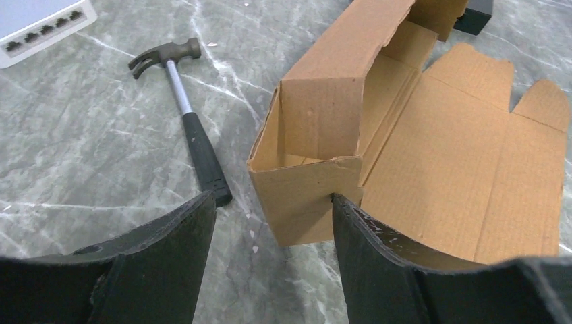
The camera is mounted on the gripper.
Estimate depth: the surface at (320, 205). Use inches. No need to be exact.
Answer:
About 6 inches.
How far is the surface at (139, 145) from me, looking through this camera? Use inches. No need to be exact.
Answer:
About 9 inches.
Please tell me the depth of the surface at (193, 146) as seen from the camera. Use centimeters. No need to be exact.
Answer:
About 22 centimeters.
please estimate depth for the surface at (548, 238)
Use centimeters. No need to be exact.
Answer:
About 22 centimeters.
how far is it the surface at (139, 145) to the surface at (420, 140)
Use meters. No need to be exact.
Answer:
About 0.23 meters.
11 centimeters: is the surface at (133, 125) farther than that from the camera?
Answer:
Yes.
